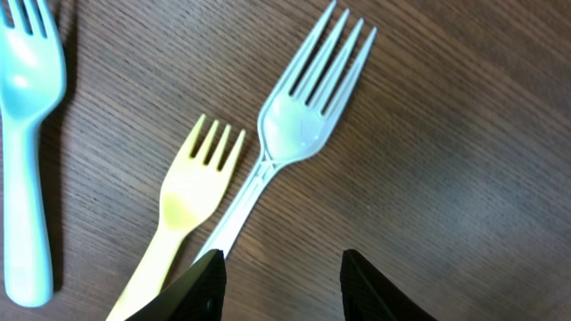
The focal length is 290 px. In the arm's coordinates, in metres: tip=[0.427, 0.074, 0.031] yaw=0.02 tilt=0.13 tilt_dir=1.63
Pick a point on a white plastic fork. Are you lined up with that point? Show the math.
White plastic fork: pixel (298, 119)
Spot straight below the gripper: (285, 204)
Gap right in the image ≈ 0.006 m
Gap up in the image ≈ 0.041 m
Image right, in the arm's axes = (cos(yaw), sin(yaw)) = (cos(0.02), sin(0.02)) = (1.000, 0.020)
Image up, in the arm's axes = (-sin(yaw), cos(yaw)) = (-0.020, 1.000)
Move = gap right * image right + gap up * image up = 0.006 * (1.000, 0.020) + 0.041 * (-0.020, 1.000) = (0.005, 0.041) m
New position = tip + move = (0.427, 0.074) + (0.005, 0.041) = (0.432, 0.115) m
Distance to move = sqrt(0.005^2 + 0.041^2) = 0.041 m
Lined up (within 0.02 m)? 0.041 >= 0.02, so no
